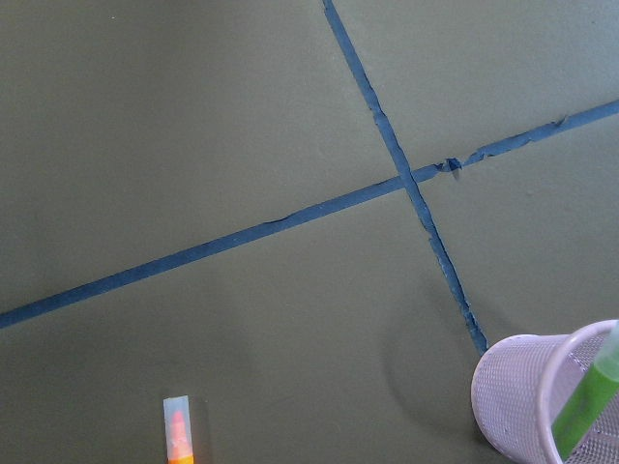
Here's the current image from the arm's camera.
In the depth comparison of point <328, 447> and point <220, 49>, the closer one is point <328, 447>.
From the lens, point <223, 313> is about 31.0 cm away.
From where the picture was taken, point <284, 220> is about 32.7 cm away.
The range from the camera to point <505, 264> is 31.9 cm.
Point <51, 126> is at a depth of 34.5 cm.
Along the camera's viewing axis, point <416, 345> is 30.5 cm out.
